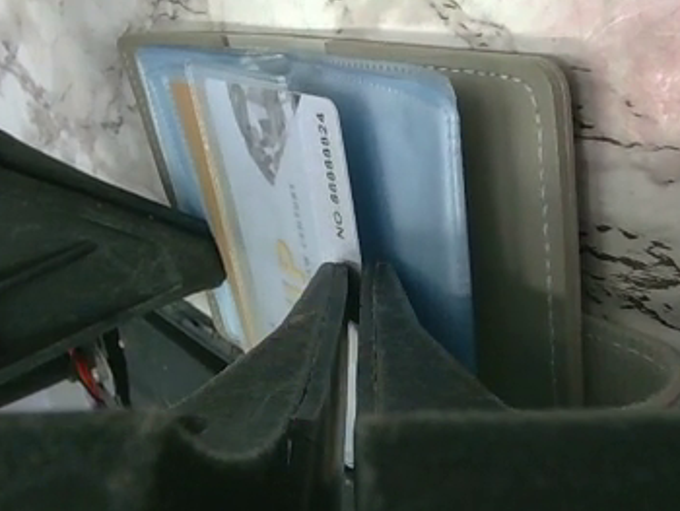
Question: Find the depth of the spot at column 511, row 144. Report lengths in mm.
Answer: 111 mm

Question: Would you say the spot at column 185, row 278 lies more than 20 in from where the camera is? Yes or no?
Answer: no

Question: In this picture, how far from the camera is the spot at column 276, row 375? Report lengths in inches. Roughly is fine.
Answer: 4 in

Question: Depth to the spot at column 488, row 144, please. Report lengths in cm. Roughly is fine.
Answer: 12 cm

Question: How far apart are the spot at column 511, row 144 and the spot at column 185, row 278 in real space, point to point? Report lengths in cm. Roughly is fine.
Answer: 13 cm

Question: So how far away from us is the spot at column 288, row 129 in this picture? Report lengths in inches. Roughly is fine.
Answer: 6 in

